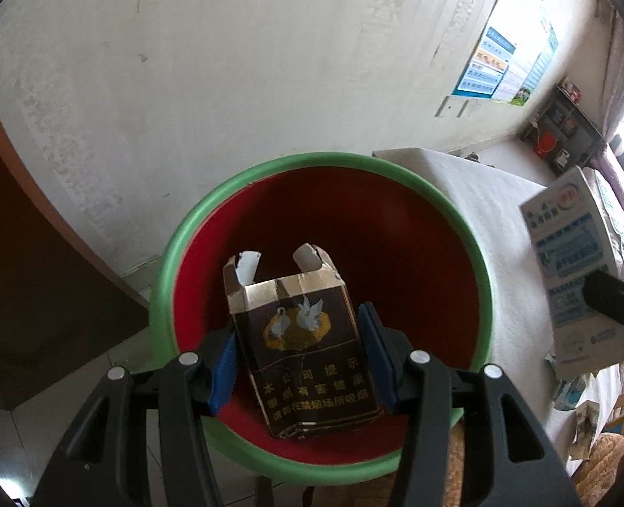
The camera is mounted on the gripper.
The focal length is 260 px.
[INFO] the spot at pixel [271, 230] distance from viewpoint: 25 cm.
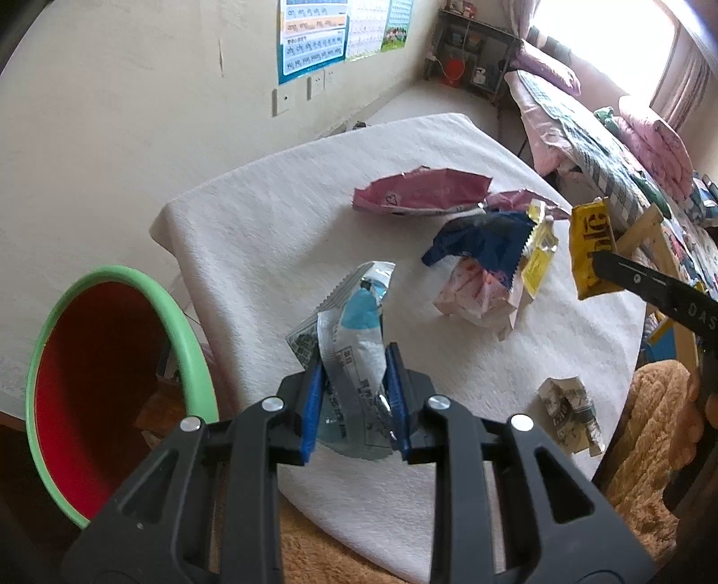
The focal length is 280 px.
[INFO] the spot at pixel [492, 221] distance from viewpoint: 17 cm.
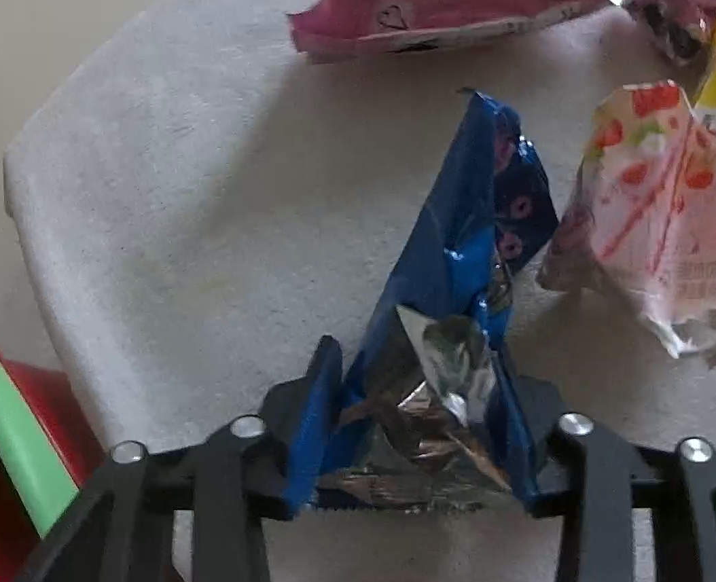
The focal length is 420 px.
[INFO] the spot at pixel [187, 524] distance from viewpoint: 12 cm.
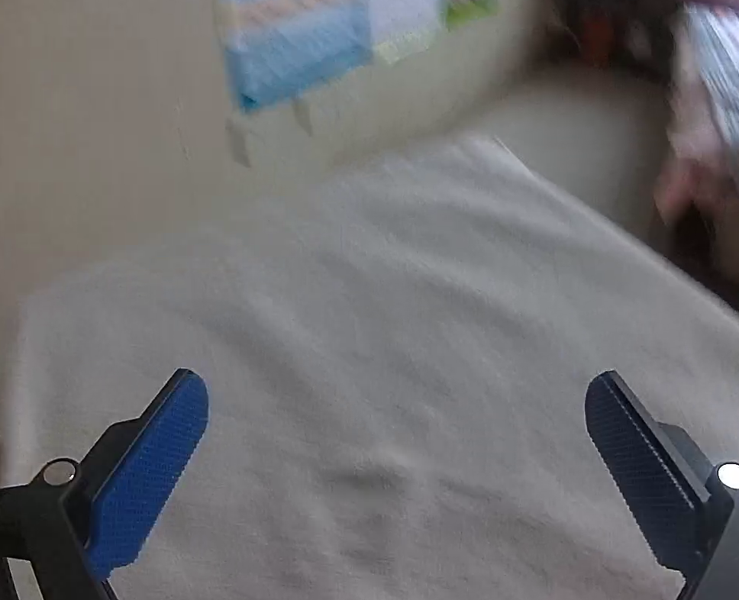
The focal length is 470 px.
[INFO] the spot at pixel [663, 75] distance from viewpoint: 183 cm.
